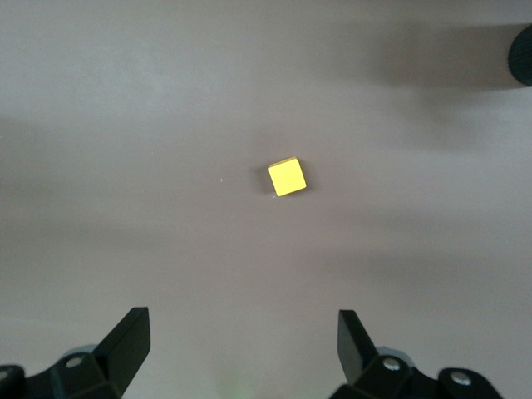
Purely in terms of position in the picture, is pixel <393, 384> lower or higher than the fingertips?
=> Lower
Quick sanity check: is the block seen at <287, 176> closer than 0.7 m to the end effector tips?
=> Yes
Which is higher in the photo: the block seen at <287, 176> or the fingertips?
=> The block seen at <287, 176>
